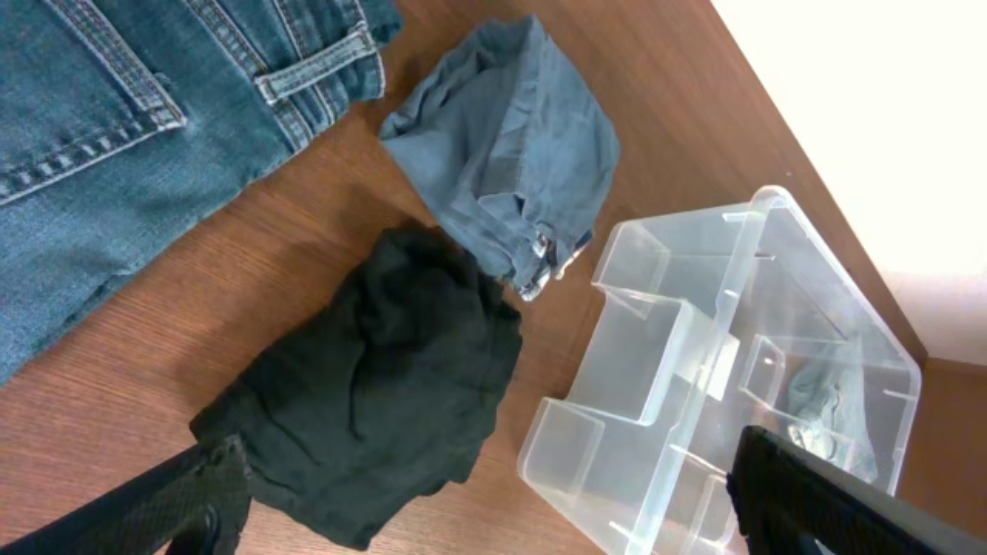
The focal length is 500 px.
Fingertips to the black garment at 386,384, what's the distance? 0.184 meters.
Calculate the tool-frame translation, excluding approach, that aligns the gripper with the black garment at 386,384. Left by 0.058 meters; down by 0.097 meters.
